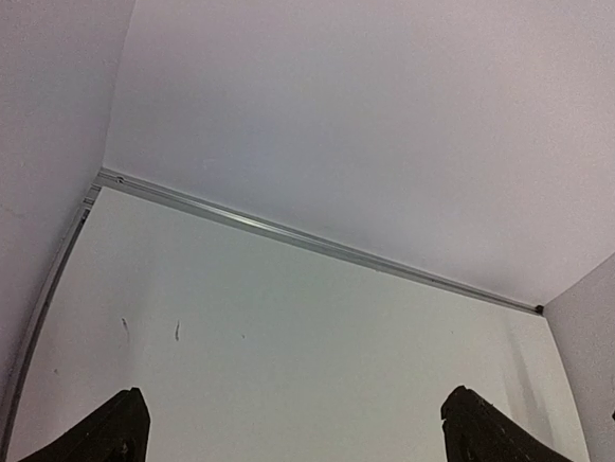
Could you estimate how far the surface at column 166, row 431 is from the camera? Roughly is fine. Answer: 0.31 m.
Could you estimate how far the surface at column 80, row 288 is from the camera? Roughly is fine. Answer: 0.35 m.
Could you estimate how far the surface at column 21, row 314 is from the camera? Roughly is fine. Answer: 0.28 m.
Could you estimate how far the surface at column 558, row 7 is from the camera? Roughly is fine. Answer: 0.34 m.
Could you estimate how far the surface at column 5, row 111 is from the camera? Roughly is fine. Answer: 0.18 m.
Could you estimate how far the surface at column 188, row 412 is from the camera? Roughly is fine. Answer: 0.33 m.
